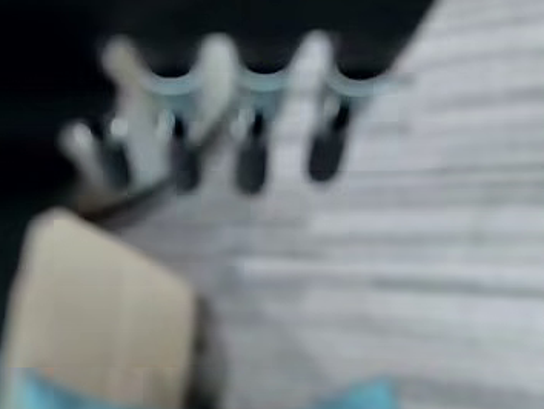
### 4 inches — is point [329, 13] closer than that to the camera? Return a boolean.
true

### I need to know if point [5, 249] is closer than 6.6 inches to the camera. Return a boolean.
true

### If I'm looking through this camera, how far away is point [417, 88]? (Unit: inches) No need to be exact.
approximately 25 inches

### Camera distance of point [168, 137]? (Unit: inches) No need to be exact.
approximately 6 inches

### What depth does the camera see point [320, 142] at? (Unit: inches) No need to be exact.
approximately 6 inches

